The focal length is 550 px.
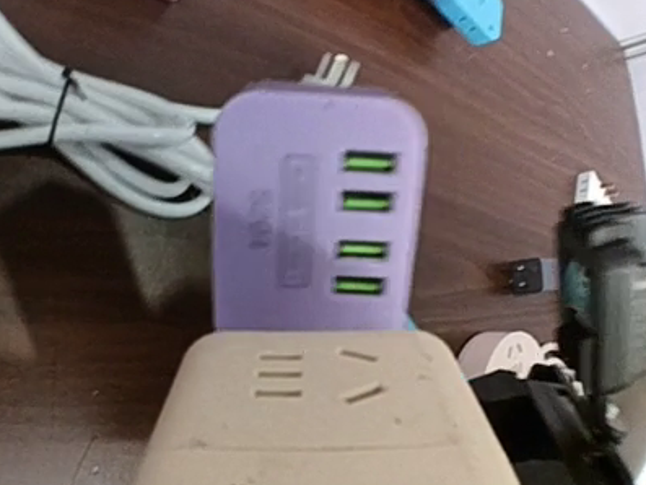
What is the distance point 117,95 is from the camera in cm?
21.5

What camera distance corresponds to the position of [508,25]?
1.633 ft

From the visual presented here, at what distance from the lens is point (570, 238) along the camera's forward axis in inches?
5.91

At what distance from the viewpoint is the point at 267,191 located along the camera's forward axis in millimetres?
120

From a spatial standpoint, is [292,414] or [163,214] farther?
[163,214]

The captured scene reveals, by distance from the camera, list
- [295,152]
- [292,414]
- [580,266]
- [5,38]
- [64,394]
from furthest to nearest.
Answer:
[64,394], [5,38], [580,266], [295,152], [292,414]

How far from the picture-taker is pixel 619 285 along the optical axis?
0.429 ft

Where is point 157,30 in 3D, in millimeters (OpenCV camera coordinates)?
(-83, -106, 251)

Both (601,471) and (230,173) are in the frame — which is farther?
(601,471)

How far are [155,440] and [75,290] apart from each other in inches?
6.23

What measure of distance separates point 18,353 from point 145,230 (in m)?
0.079

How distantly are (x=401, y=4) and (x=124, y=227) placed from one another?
10.72 inches

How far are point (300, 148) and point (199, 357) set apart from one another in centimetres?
4.9

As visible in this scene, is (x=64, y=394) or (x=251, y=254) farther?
(x=64, y=394)

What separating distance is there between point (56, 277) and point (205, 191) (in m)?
0.080

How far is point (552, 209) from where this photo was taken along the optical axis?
0.497m

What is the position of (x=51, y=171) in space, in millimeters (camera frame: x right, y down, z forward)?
(-115, -30, 211)

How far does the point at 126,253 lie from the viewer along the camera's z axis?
0.229m

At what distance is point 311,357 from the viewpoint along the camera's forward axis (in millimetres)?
105

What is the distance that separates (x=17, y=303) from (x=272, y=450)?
0.552 ft

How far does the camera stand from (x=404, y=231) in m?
0.123

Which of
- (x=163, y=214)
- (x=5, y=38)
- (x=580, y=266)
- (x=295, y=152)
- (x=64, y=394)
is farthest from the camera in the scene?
(x=163, y=214)

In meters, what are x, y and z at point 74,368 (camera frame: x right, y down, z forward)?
(-0.103, 0.052, 0.208)
